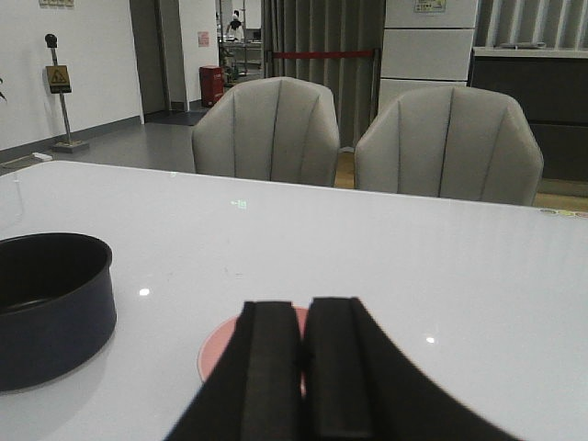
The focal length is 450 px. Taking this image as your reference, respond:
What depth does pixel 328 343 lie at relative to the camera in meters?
0.09

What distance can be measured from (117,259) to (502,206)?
67.7 centimetres

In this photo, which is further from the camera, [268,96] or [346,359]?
[268,96]

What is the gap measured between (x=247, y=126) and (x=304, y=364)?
1.41 m

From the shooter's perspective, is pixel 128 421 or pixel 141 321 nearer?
pixel 128 421

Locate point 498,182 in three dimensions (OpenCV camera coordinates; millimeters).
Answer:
(538, -72, 1183)

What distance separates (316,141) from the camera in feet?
4.40

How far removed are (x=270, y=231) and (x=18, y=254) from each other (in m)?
0.36

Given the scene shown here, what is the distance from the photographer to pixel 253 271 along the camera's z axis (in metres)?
0.62

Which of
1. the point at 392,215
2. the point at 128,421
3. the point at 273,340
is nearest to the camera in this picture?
the point at 273,340

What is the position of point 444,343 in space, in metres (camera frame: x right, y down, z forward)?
(0.161, 0.141, 0.481)

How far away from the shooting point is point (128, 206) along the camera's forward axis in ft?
2.79

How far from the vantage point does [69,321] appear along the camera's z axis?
41.4cm

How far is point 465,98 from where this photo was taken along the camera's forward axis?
126.9cm

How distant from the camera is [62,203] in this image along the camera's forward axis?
34.06 inches

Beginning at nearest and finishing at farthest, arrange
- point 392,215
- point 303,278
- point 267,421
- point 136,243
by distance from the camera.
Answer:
point 267,421
point 303,278
point 136,243
point 392,215

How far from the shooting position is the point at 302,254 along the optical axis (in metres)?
0.67

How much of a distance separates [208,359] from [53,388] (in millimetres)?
141

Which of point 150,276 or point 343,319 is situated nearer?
point 343,319

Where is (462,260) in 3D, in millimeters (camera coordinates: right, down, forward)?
(246, 72, 652)

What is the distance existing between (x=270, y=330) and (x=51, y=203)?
891mm

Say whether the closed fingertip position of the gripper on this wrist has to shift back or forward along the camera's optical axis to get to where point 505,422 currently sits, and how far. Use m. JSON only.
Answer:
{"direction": "forward", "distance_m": 0.267}

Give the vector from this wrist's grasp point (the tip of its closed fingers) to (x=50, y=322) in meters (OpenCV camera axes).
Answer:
(-0.213, 0.066, 0.283)

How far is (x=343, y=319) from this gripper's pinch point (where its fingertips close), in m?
0.02

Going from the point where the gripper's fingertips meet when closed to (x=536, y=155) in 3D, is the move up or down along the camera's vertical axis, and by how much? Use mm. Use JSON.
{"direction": "up", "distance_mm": 163}

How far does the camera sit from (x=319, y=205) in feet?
2.81

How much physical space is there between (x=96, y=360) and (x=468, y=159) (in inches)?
42.33
